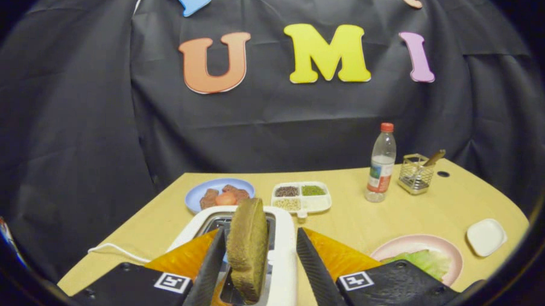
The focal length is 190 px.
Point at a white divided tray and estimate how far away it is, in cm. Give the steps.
Location: (301, 197)
Edges: (270, 199), (331, 199)
Apparent size = 331 - 270 = 61 px
Physical size ≈ 16.2 cm
Distance from the camera = focal length × physical size / apparent size = 190 × 16.2 / 61 = 50.5 cm
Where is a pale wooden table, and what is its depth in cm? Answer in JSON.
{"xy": [357, 220], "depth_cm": 38.4}
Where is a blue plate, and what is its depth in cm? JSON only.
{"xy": [203, 189], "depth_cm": 58.3}
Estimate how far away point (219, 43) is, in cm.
70.7
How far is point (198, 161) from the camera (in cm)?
84.4
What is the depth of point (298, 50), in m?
0.705
